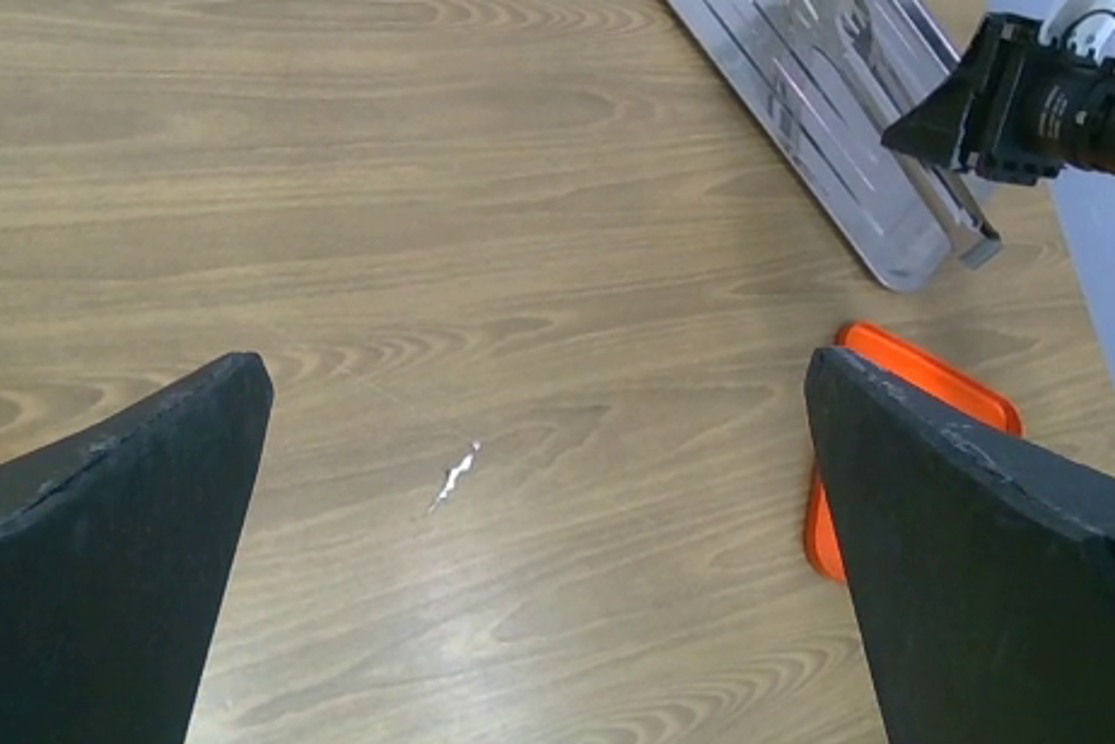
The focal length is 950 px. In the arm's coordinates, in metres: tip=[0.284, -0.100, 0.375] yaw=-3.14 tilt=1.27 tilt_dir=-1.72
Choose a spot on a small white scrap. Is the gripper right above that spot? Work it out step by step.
Small white scrap: at (457, 469)
Where the gripper would land: (217, 531)
Error right in the image ≈ 0.124 m
Error up in the image ≈ 0.037 m
Image right, in the arm's axes = (cos(yaw), sin(yaw)) = (cos(-3.14), sin(-3.14)) = (-1.000, -0.002)
Image up, in the arm's axes = (-sin(yaw), cos(yaw)) = (0.002, -1.000)
Move = error right × image right + error up × image up = 0.124 × (-1.000, -0.002) + 0.037 × (0.002, -1.000) = (-0.124, -0.037) m
Goal = tip + move = (0.284, -0.100) + (-0.124, -0.037) = (0.160, -0.137) m
Length of the move = √((-0.124)² + (-0.037)²) = 0.129 m
Lined up (within 0.02 m)? 0.129 ≥ 0.02, so no
